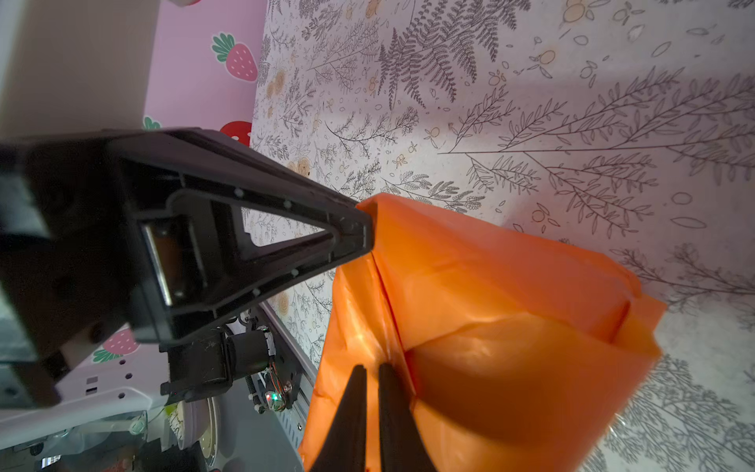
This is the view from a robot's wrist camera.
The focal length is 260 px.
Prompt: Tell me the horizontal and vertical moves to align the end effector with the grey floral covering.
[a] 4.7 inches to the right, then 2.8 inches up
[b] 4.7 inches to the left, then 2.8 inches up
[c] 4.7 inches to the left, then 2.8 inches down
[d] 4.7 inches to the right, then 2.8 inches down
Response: [a]

